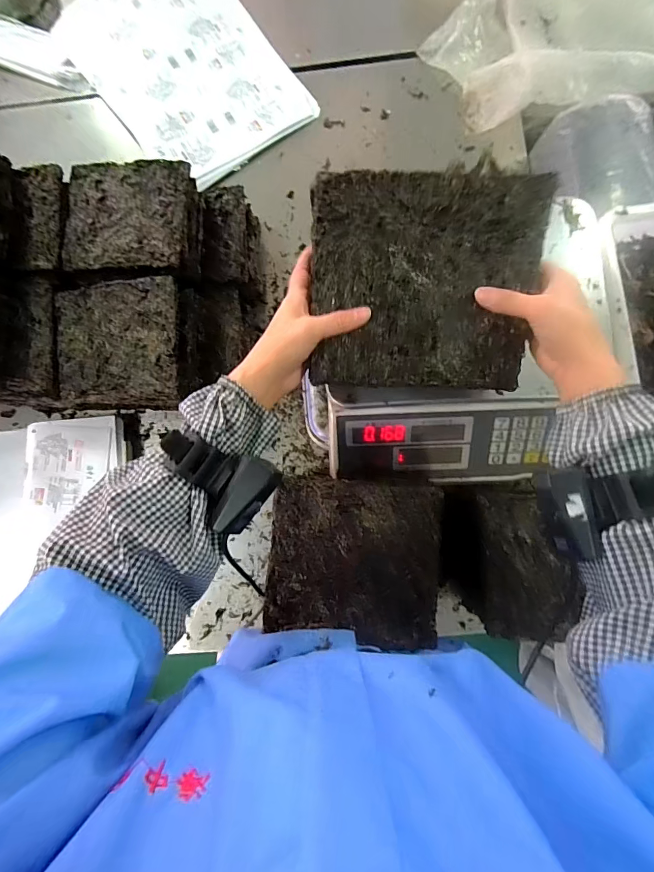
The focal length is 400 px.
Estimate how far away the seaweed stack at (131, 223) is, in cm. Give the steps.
Edge pixels: (67, 217), (200, 216)
True span ~ 21.6 cm
Apparent span = sqrt((200 - 67)**2 + (217 - 216)**2) = 133 px
Depth = focal length * true span / apparent span = 400 * 21.6 / 133 = 65.0 cm
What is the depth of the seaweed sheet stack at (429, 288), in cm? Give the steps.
Edge pixels: (310, 277), (541, 277)
True span ~ 20.5 cm
Apparent span = 541 - 310 = 231 px
Depth = focal length * true span / apparent span = 400 * 20.5 / 231 = 35.5 cm
